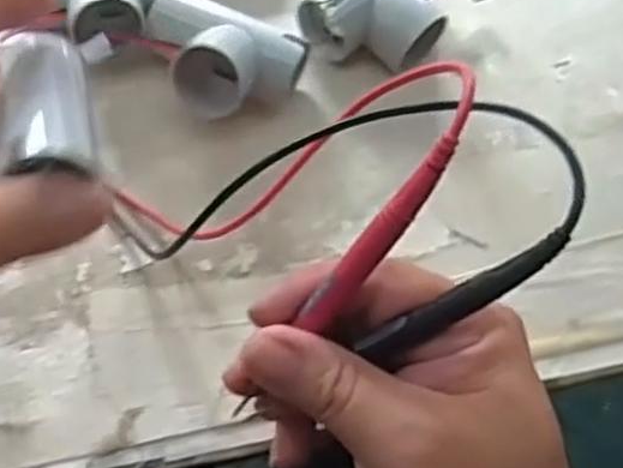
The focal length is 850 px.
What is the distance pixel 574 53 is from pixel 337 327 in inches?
9.18

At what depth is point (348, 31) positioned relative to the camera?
40.9 cm

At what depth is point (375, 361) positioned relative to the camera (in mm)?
290

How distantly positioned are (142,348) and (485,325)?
0.141 m

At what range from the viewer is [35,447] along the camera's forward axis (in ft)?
1.074

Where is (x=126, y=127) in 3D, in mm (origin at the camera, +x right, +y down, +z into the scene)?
(-88, -50, 395)

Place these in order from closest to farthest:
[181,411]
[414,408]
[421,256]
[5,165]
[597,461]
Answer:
[5,165] < [414,408] < [181,411] < [421,256] < [597,461]

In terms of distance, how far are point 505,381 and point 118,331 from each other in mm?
158

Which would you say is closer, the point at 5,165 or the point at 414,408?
the point at 5,165

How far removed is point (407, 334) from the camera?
28.6 cm

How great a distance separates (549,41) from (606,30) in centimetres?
3.4

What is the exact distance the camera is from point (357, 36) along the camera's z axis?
0.410 meters

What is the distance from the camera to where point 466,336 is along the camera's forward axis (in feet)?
0.948

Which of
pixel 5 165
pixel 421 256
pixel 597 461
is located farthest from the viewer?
pixel 597 461

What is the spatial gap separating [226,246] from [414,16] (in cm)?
14.0

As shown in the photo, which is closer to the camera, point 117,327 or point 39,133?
point 39,133

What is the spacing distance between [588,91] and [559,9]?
0.052m

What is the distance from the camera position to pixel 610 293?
39.7 cm

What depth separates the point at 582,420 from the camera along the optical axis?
3.840 feet

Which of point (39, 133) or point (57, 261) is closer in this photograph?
point (39, 133)

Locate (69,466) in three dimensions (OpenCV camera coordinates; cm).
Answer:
(-9.5, 9.1, 32.7)

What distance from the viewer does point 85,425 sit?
0.335 metres

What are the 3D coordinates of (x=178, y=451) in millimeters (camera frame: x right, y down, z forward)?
(-53, 86, 337)
